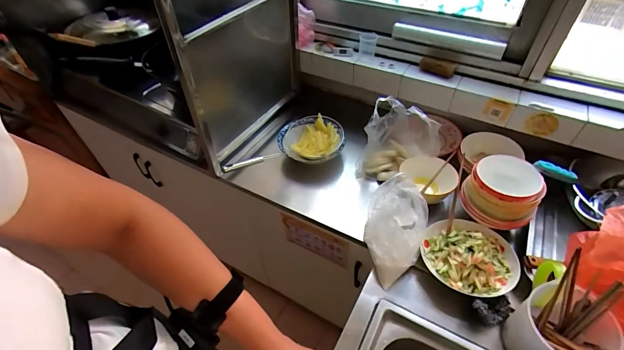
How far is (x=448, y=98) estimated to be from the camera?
0.92 meters

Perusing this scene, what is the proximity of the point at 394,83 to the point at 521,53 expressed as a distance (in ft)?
1.11

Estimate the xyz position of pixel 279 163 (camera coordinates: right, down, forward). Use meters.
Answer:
(-0.096, -0.035, 0.933)

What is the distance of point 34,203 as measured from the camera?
0.29 metres

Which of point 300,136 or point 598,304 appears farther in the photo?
point 300,136

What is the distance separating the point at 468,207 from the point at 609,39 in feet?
2.01

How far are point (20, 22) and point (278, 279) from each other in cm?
131.2

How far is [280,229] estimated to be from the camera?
1.01m

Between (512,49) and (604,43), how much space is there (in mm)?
249

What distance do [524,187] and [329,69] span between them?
2.199 ft

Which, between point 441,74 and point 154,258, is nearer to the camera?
point 154,258

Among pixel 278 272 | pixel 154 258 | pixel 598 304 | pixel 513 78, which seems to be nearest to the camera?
pixel 154 258

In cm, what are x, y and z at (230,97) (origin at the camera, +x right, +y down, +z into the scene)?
(-30.7, -29.3, 120.1)

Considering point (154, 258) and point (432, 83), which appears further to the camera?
point (432, 83)

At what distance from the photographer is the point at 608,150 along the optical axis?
0.79 metres

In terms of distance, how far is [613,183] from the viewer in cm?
86.8

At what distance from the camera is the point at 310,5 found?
1.10 meters

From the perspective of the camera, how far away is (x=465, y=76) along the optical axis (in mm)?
937

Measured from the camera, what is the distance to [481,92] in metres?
0.89

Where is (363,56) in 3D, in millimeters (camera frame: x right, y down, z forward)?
(168, -388, 1033)

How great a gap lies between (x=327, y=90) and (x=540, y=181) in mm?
753

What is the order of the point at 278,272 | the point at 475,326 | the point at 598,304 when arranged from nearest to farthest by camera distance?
the point at 598,304 → the point at 475,326 → the point at 278,272

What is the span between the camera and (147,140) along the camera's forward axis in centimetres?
105.6
